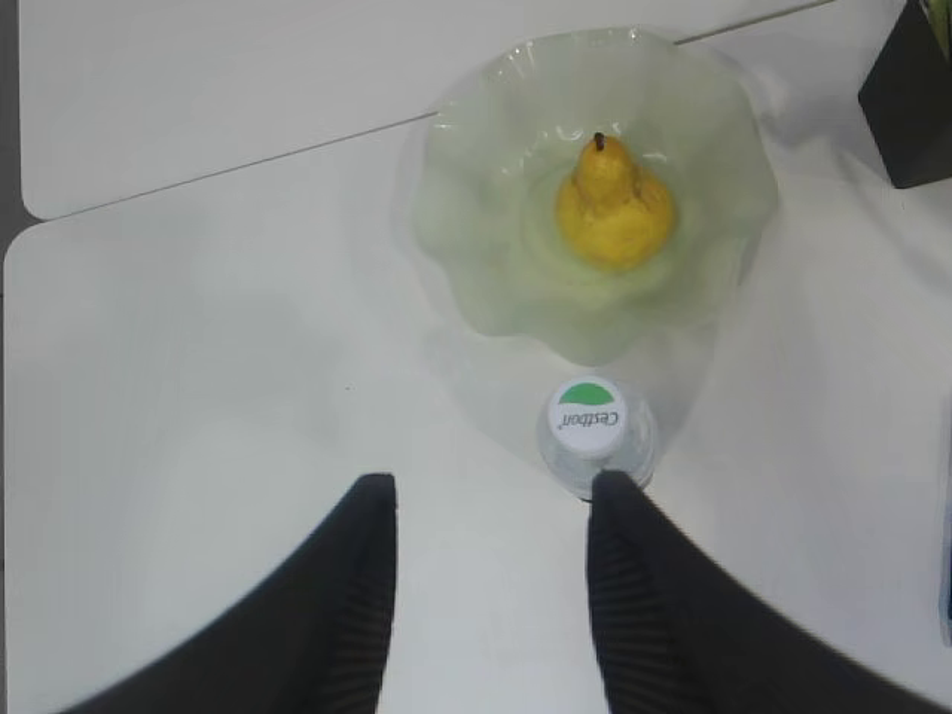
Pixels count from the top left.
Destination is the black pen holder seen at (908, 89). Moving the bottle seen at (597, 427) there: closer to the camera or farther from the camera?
Farther.

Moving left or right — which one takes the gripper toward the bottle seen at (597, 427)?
Right.

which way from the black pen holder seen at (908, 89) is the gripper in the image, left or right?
Left.

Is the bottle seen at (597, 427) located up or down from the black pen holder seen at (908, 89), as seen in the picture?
Down.

